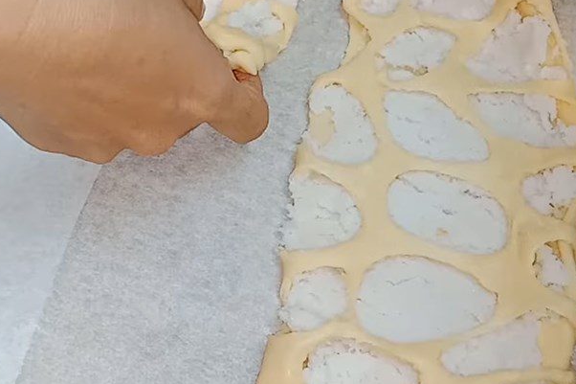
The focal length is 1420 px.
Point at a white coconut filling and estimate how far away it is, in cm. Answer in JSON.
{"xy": [420, 300], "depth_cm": 71.6}
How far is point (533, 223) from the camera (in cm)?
73.3
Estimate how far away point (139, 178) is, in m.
0.738
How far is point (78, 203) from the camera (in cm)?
72.7
